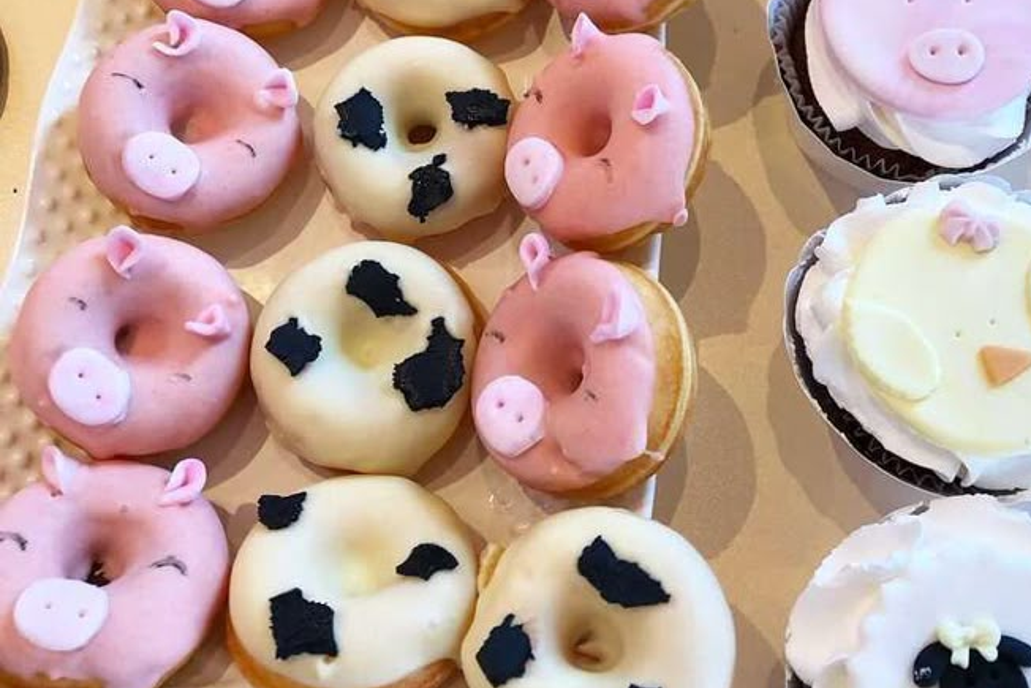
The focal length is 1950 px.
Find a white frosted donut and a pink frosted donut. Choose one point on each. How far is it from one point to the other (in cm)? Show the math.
White frosted donut: pixel (600, 650), depth ≈ 41.1 cm
Pink frosted donut: pixel (132, 345), depth ≈ 44.8 cm
Gap across the image ≈ 12.3 cm
Depth gap = 44.8 − 41.1 = 3.7 cm
Straight-line distance = √(gap across the image² + depth gap²) = √(12.3² + 3.7²) = 12.8 cm
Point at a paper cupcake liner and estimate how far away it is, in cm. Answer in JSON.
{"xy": [908, 467], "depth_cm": 42.4}
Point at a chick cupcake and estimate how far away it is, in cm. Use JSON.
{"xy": [962, 339], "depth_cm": 41.8}
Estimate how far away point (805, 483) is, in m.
0.457
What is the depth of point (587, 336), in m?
0.421
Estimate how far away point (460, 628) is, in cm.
40.7
